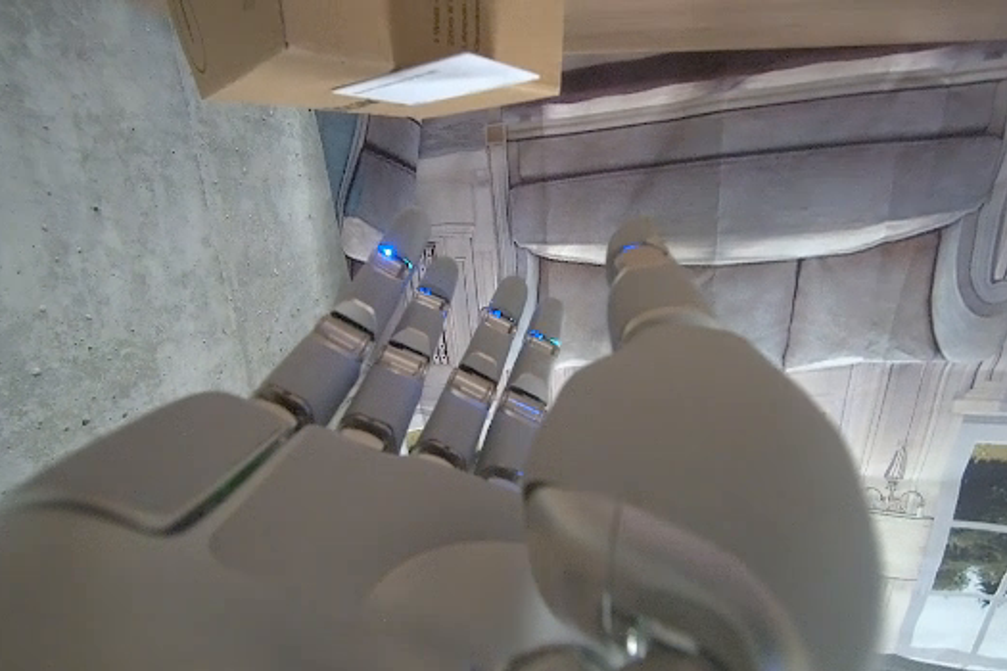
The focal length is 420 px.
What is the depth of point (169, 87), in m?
0.415
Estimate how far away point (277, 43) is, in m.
0.154
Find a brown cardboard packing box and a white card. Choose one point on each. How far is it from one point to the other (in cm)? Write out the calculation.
Brown cardboard packing box: at (369, 48), depth ≈ 16.7 cm
White card: at (434, 79), depth ≈ 18.8 cm
Difference across the image ≈ 2.3 cm
Depth difference = 18.8 - 16.7 = 2.1 cm
Distance = √(difference across the image² + depth difference²) = √(2.3² + 2.1²) = 3.1 cm
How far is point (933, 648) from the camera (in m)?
0.699
